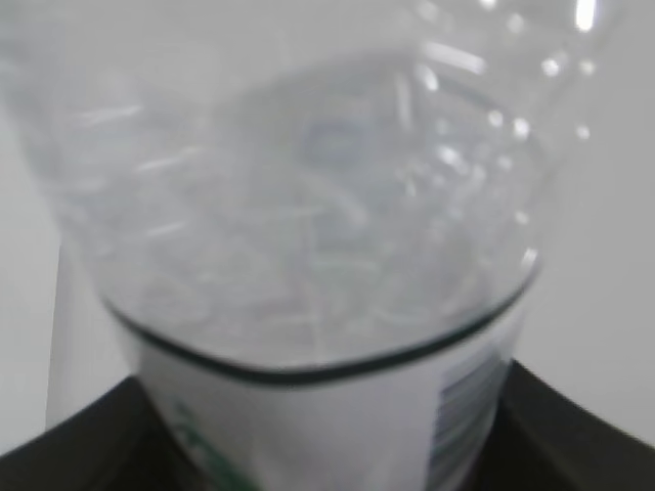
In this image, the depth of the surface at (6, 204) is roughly 43 cm.
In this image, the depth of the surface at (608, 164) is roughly 32 cm.
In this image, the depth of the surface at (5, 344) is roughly 39 cm.
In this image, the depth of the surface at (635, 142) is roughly 31 cm.
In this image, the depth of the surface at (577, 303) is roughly 30 cm.
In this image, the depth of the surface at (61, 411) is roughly 42 cm.
